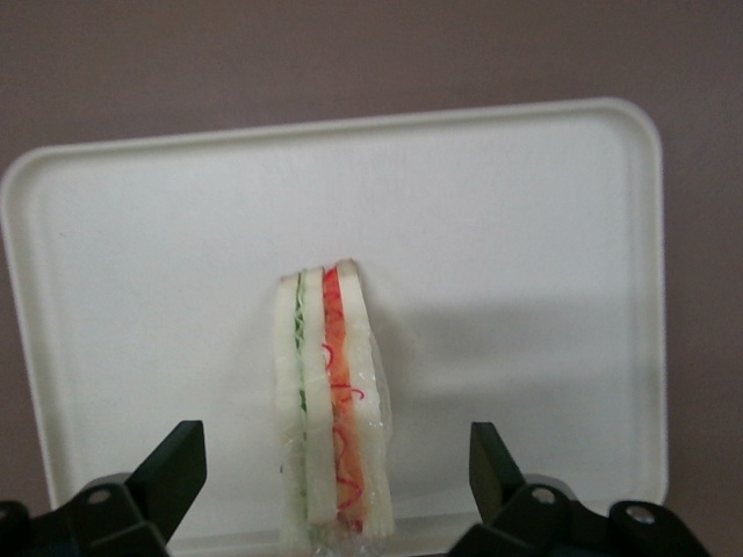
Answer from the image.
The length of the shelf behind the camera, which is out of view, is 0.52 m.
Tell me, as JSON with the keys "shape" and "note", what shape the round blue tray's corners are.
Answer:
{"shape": "rounded", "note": "The tray is white and rectangular, not round and blue."}
With respect to the gripper, is the sandwich at x=326, y=400 located on the left or on the right?
Answer:
The side of the gripper that the sandwich at x=326, y=400 is on is the left.
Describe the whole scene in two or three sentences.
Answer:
A wrapped sandwich with white bread and green and reddish-orange fillings lies in a white rectangular tray with rounded corners. The tray rests on a plain brownish surface. Two black gripper fingers reach in from the bottom corners of the view.
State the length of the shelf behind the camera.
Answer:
The shelf behind the camera is 0.52 m long.
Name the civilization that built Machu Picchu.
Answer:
Machu Picchu was built by the Inca.
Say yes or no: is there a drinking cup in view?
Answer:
No, there's no cup.
